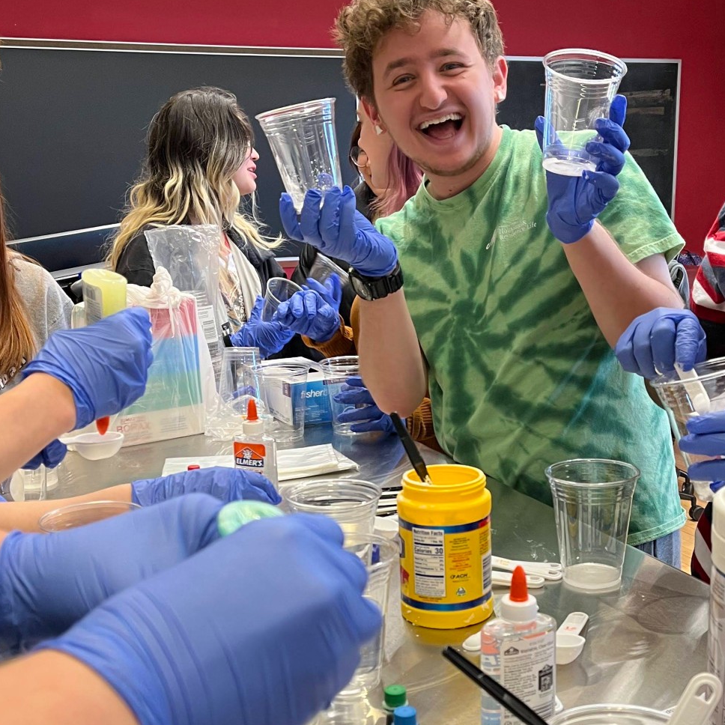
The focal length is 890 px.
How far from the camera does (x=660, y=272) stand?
1738 mm

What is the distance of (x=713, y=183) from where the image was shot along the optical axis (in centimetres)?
819

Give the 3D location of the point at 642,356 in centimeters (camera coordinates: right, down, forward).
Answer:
(44, -1, 138)

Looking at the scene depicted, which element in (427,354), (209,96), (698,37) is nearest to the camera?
(427,354)

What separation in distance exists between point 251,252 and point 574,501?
2.95 meters

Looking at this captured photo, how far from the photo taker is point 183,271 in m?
2.72

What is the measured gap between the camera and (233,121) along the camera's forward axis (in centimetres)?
374

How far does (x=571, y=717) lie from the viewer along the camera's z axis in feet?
2.64

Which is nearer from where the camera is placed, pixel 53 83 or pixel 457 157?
pixel 457 157

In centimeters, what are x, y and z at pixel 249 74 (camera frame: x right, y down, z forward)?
(-81, -207, 642)

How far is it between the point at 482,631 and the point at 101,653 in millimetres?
570

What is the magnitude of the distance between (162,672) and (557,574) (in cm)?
87

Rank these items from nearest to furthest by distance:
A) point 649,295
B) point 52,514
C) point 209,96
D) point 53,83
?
point 52,514, point 649,295, point 209,96, point 53,83

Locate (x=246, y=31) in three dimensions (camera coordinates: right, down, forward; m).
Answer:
(-0.83, -2.39, 6.45)

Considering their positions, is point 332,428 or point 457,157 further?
point 332,428

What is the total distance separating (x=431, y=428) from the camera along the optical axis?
223cm

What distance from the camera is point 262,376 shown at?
2.49 meters

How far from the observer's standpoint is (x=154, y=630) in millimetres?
576

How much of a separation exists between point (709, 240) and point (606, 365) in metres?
0.33

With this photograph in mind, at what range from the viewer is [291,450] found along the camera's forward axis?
2.12 m

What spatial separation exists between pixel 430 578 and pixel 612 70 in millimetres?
913

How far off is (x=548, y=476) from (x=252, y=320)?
172 cm

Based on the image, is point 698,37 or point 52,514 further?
point 698,37
